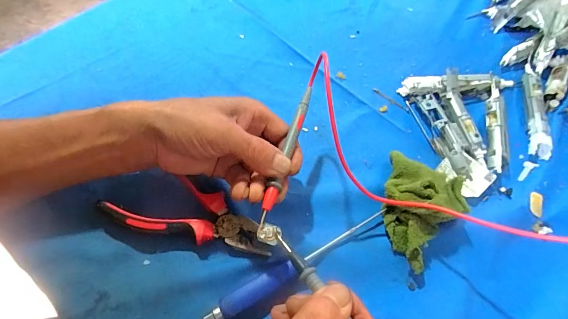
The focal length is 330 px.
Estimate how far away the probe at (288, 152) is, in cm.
29.3
